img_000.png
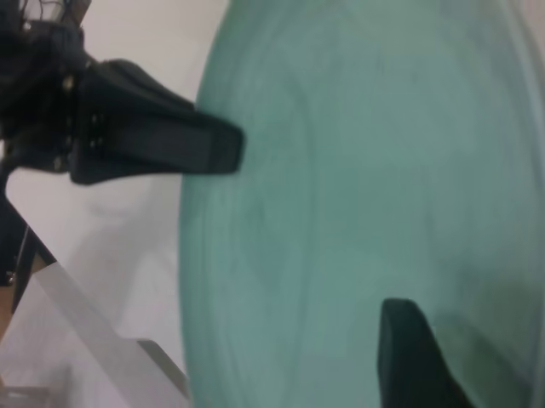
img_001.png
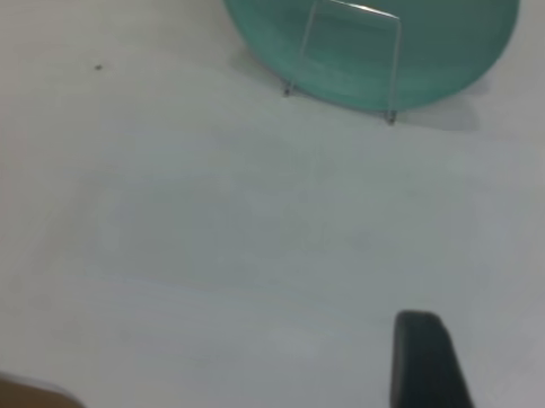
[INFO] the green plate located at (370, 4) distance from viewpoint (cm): 49.4
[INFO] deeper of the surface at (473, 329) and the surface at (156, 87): surface at (156, 87)
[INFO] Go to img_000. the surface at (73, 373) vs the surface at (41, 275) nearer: surface at (73, 373)
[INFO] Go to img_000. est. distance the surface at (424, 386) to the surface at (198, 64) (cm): 48.0
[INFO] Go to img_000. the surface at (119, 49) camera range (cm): 64.3
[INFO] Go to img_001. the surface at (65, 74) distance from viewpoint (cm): 54.3
